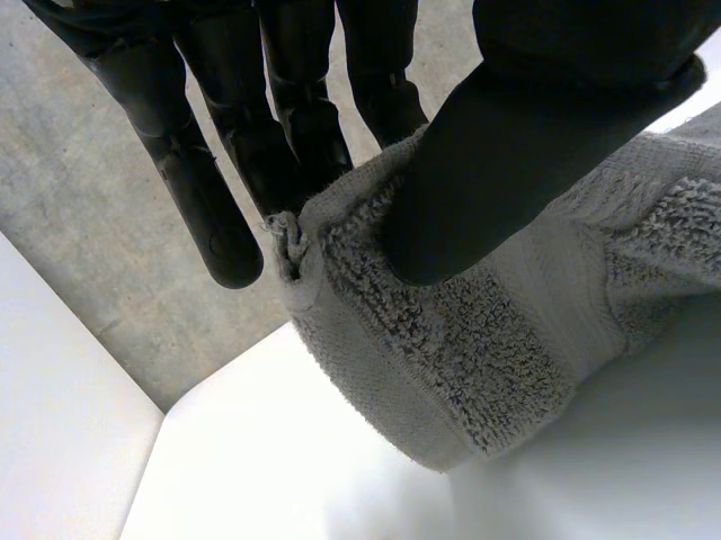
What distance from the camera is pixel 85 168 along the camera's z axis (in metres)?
0.555

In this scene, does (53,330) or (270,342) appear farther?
(270,342)

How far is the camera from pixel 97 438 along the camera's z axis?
457 mm

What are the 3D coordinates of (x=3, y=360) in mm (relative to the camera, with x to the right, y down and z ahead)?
(-335, 82, 411)

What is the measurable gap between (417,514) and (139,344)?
0.508 meters

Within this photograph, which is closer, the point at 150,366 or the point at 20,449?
the point at 20,449

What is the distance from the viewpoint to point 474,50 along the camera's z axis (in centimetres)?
65.2

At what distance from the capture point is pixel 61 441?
1.344 feet

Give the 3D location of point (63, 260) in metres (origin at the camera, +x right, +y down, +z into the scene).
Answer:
(-0.386, -0.017, 0.568)

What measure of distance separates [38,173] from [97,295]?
0.545 ft

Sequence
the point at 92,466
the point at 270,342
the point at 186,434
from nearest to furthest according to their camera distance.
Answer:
the point at 92,466 → the point at 186,434 → the point at 270,342

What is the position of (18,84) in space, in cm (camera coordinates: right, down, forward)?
(-40.9, -22.6, 52.3)

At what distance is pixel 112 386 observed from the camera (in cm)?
54.0

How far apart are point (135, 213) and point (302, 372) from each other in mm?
320

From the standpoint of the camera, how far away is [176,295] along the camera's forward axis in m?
0.611

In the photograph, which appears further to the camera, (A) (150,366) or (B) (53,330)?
(A) (150,366)

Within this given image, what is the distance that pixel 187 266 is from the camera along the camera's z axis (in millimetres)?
608

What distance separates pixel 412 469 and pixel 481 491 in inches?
1.94

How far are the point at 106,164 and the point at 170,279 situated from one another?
16.7 cm

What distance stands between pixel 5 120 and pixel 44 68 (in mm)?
79

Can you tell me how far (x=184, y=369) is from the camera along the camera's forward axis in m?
0.633

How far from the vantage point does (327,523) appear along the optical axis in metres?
0.263

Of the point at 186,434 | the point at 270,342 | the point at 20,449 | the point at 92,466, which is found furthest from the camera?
the point at 270,342
